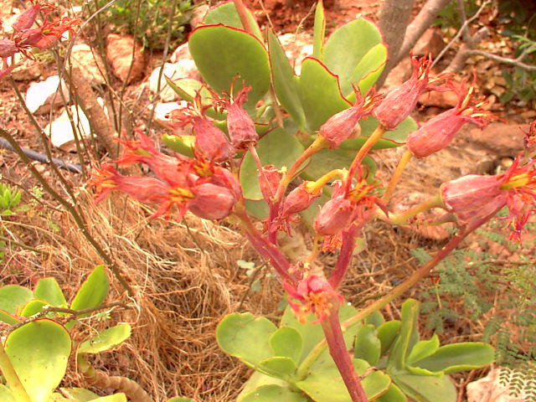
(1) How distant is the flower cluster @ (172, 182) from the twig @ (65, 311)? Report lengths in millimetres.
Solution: Straight line: 204 mm.
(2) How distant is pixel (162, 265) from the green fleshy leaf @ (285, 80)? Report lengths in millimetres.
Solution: Straight line: 321 mm.
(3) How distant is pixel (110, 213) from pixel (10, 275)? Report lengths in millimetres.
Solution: Straight line: 129 mm.
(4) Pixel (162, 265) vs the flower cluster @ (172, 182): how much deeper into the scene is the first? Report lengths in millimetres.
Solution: It's 430 mm deeper.
